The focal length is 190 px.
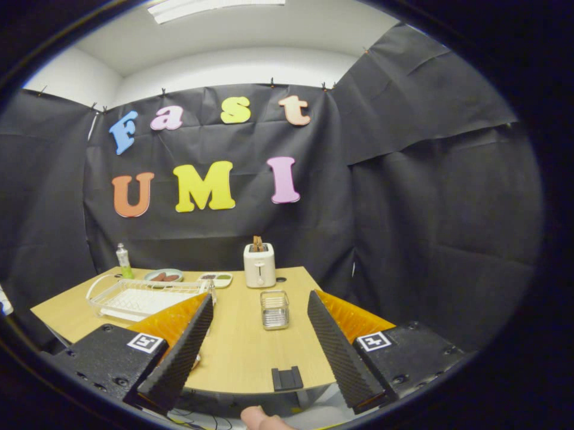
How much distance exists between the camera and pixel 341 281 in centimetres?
116.7

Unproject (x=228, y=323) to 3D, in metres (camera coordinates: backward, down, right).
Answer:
(-0.443, 0.355, -0.154)

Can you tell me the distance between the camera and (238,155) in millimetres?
1047

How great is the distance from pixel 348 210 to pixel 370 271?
0.45 m

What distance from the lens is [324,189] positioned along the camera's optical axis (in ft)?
3.76

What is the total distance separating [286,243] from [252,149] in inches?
26.23

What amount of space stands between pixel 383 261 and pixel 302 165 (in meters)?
0.77

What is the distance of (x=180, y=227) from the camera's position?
965 mm

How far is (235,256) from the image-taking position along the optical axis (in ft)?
3.40

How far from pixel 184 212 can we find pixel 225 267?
429 millimetres

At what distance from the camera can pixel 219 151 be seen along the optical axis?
101.9 cm

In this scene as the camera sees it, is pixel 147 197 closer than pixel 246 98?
Yes

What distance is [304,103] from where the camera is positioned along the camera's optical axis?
1126 mm

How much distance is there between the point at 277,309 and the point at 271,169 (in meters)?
0.86

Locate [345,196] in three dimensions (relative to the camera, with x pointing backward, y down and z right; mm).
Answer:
(-1163, -135, 370)

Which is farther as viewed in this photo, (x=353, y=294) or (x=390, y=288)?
(x=353, y=294)

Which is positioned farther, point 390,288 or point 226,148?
point 226,148

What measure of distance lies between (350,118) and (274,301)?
1219mm

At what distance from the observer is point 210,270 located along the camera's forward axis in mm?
1002

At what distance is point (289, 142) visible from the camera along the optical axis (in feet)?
3.66

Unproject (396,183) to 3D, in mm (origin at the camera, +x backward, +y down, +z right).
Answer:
(-802, -172, 527)
